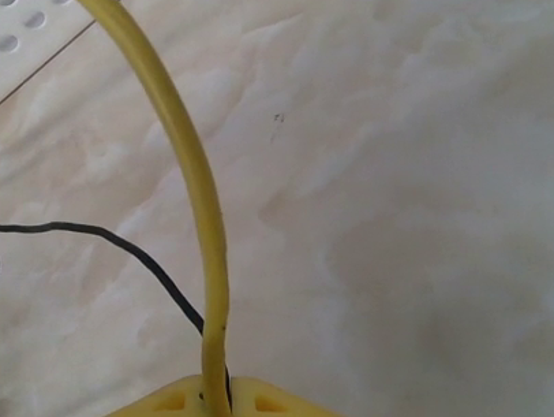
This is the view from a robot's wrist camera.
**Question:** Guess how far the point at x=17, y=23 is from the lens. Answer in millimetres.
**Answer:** Approx. 197 mm.

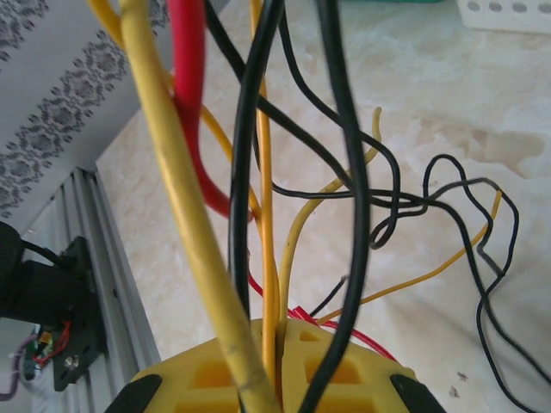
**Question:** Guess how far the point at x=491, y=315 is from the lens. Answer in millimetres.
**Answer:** Approx. 164 mm.

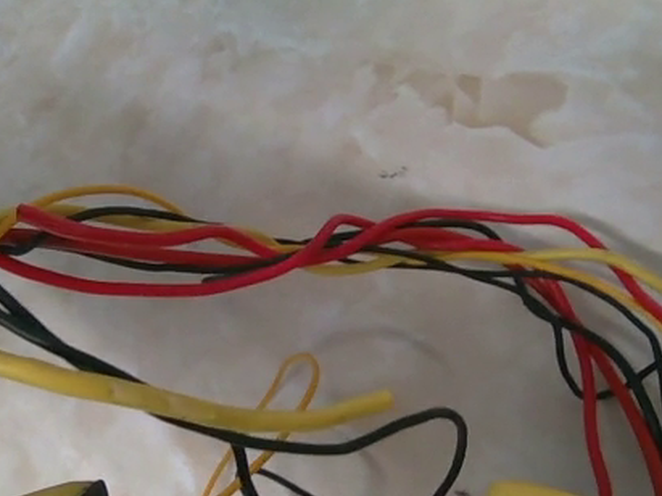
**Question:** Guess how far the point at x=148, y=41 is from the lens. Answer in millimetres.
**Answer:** Approx. 333 mm.

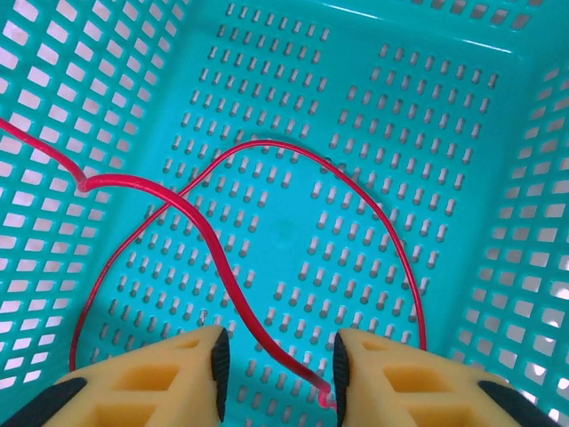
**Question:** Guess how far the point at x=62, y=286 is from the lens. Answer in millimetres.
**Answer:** Approx. 192 mm.

